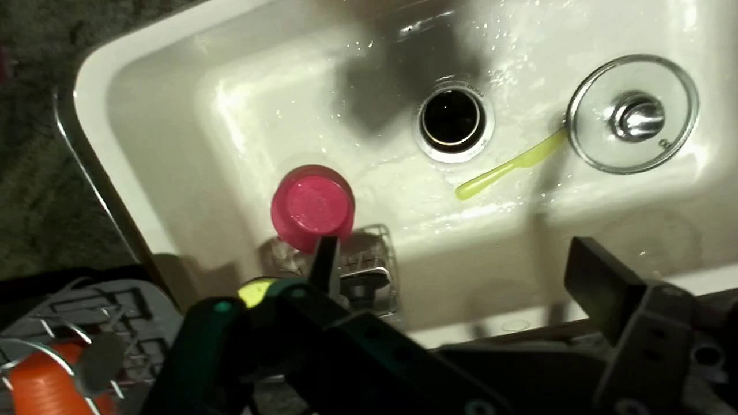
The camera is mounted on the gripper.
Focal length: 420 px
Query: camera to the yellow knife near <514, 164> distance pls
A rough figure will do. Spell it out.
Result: Five hundred ninety-three millimetres.
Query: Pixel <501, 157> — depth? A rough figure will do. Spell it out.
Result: Five hundred ninety-three millimetres.
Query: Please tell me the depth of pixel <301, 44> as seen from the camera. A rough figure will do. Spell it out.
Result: Five hundred fifty-one millimetres.
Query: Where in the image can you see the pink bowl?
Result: <317, 201>
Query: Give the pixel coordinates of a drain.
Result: <452, 118>
